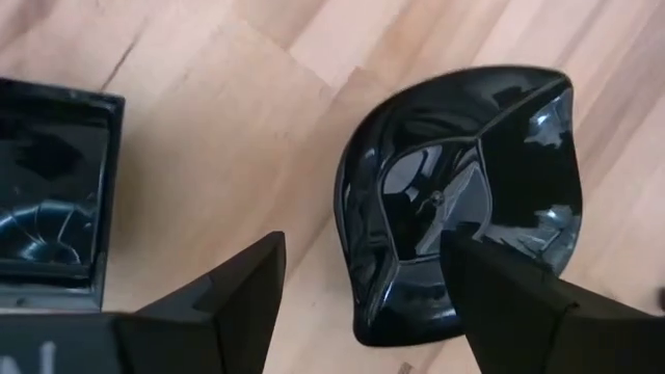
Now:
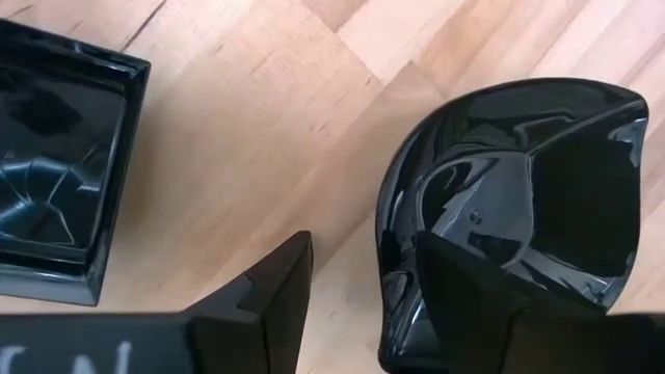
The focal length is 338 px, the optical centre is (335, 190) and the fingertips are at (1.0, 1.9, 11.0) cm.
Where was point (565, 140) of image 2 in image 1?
[506, 122]
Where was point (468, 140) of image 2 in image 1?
[416, 131]
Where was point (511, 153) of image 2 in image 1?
[461, 137]
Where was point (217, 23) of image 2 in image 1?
[181, 57]
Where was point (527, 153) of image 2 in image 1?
[475, 136]
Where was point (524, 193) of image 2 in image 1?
[478, 173]
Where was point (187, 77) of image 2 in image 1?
[162, 106]
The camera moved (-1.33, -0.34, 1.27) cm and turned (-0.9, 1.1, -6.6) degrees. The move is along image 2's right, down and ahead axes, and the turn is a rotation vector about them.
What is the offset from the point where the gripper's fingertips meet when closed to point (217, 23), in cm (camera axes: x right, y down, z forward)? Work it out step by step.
Same point in image 1: (181, 57)
Lens distortion: small
With the camera's turn undone = (181, 57) rotated by (0.9, -1.1, 6.6) degrees = (189, 32)
Disparity in x = 189 - 217 = -28 px
Pixels from centre = 189 - 335 = -146 px
Depth = (focal length · move right - pixels from centre · move ahead) / disparity = (338 · (-1.33) - (-146) · 1.27) / (-28) = (-449.54 - (-185.42)) / (-28) = -264.12 / (-28) = 9.4 cm
Right of the camera = (x - centre x) · depth / focal length = (217 - 335) · 9.4 / 338 = -3.3 cm
Down from the camera = (y - centre y) · depth / focal length = (23 - 190) · 9.4 / 338 = -4.6 cm
Offset = (right, down, depth) - fingertips = (-3.3, -4.6, 9.4) - (1.0, 1.9, 11.0) = (-4.3, -6.5, -1.6) cm
Would the fingertips close on that exact spot? no
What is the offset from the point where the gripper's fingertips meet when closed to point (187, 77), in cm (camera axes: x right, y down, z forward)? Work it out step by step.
Same point in image 1: (162, 106)
Lens distortion: small
With the camera's turn undone = (162, 106) rotated by (0.9, -1.1, 6.6) degrees = (164, 79)
Disparity in x = 164 - 187 = -23 px
Pixels from centre = 164 - 335 = -171 px
Depth = (focal length · move right - pixels from centre · move ahead) / disparity = (338 · (-1.33) - (-171) · 1.27) / (-23) = (-449.54 - (-217.17)) / (-23) = -232.37 / (-23) = 10.1 cm
Right of the camera = (x - centre x) · depth / focal length = (187 - 335) · 10.1 / 338 = -4.4 cm
Down from the camera = (y - centre y) · depth / focal length = (77 - 190) · 10.1 / 338 = -3.4 cm
Offset = (right, down, depth) - fingertips = (-4.4, -3.4, 10.1) - (1.0, 1.9, 11.0) = (-5.4, -5.3, -0.9) cm
Would the fingertips close on that exact spot? no
